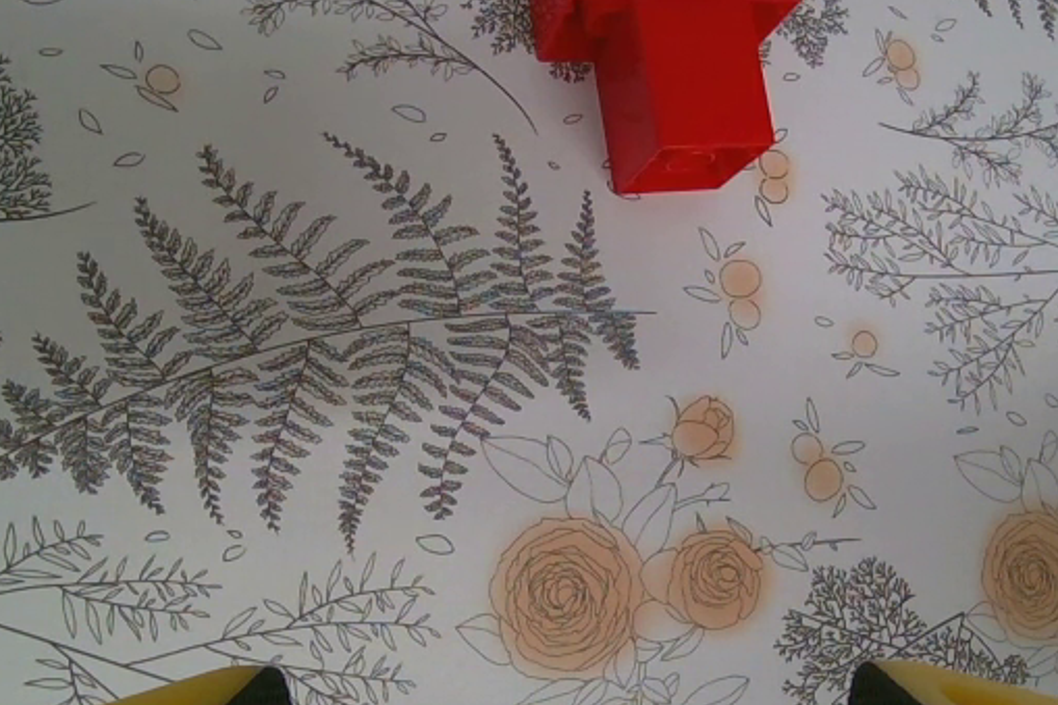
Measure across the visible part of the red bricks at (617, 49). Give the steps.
Real size ~ 5.7 cm
Endpoints: (537, 49), (759, 49)
Size in pixels = 759 - 537 = 222 px
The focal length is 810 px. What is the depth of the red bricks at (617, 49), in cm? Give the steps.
Distance from the camera = focal length * real size / size in pixels = 810 * 5.7 / 222 = 20.8 cm
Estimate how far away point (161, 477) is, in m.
0.184
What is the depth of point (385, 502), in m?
0.196
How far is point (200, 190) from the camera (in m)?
0.193
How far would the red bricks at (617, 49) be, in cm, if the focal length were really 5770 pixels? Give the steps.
Distance from the camera = focal length * real size / size in pixels = 5770 * 5.7 / 222 = 148.1 cm
